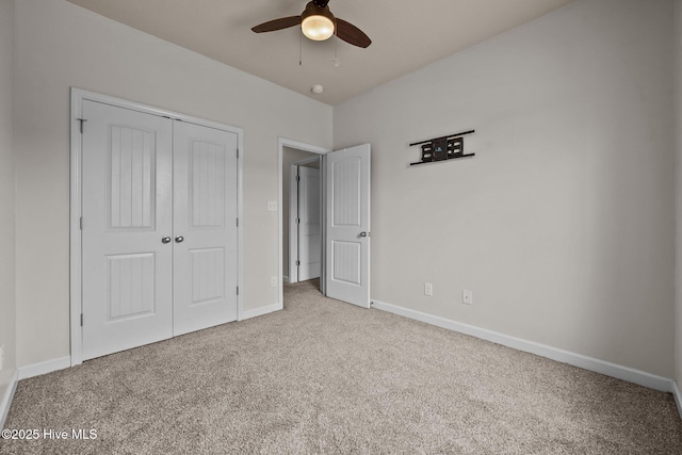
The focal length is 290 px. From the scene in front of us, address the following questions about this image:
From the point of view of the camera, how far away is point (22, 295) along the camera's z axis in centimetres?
204

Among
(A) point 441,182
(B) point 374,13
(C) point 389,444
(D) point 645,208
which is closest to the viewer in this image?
(C) point 389,444

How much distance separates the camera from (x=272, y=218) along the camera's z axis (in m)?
3.52

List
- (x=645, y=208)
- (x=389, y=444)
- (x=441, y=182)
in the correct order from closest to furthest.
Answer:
(x=389, y=444) → (x=645, y=208) → (x=441, y=182)

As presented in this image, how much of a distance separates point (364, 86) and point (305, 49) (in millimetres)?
1034

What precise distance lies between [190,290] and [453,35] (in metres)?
3.42

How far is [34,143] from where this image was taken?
6.82 feet

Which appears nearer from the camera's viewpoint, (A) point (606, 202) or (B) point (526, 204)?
(A) point (606, 202)

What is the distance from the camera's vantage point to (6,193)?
1822 mm

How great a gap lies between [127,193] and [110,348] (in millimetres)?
1293

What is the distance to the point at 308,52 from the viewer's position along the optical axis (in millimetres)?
2848

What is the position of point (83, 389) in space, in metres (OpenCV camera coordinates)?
(-1.67, 1.05, 1.89)

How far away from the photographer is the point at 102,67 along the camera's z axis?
7.78ft

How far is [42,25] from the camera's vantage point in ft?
6.92

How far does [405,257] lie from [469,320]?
36.1 inches

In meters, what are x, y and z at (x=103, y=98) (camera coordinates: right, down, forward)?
(-1.91, -1.04, 2.35)

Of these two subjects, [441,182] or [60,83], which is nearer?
[60,83]

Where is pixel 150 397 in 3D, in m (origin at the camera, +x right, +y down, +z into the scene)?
(-1.17, 1.05, 1.80)

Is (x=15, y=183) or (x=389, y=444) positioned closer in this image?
(x=389, y=444)

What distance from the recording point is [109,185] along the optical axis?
2.39m

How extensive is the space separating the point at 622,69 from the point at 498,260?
1610mm

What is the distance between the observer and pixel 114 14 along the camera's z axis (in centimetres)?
234

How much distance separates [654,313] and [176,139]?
3.98 metres
